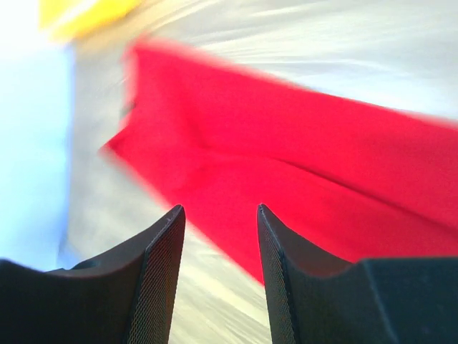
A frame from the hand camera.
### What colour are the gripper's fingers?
The gripper's fingers are black.

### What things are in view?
There is a red cloth, a light blue item, a bit of something yellow, a grey surface and two black gripper fingers.

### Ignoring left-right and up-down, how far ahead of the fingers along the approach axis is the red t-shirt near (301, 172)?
The approach depth from the fingertips to the red t-shirt near (301, 172) is about 8.3 cm.

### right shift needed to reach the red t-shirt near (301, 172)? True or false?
True.

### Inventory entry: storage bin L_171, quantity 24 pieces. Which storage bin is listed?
L_171

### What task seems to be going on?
Handling or folding cloth

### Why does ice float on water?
Ice floats because it is less dense than liquid water.

